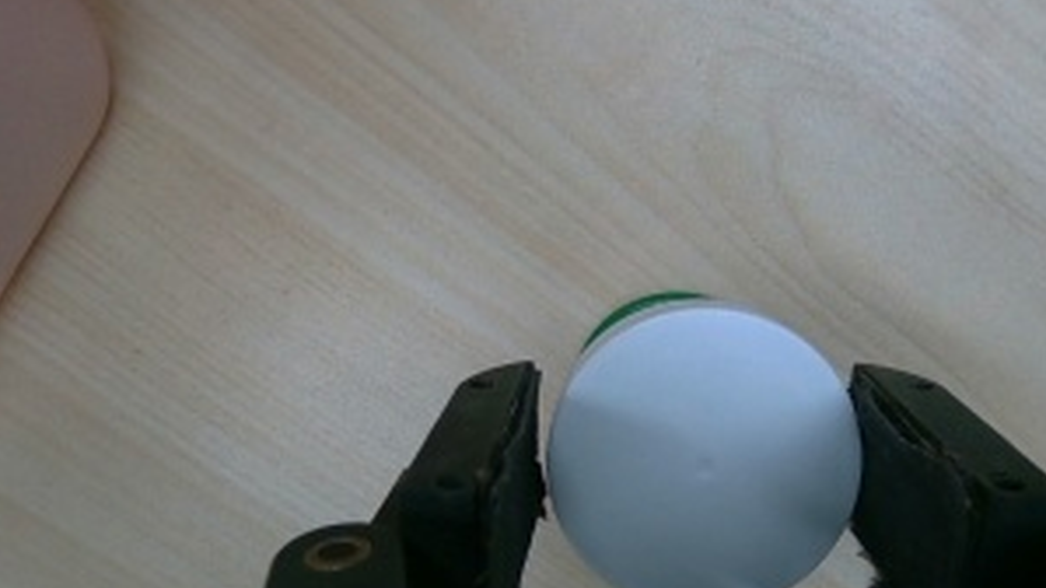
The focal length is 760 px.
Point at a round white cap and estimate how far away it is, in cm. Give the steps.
Pixel: (704, 453)
Edge pixels: (547, 456), (858, 456)
Size in the image = 858 - 547 = 311 px
True size ≈ 3.7 cm
Distance = focal length * true size / size in the image = 760 * 3.7 / 311 = 9.0 cm
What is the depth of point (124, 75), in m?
0.140
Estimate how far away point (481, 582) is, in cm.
7.3
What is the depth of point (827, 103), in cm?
14.3
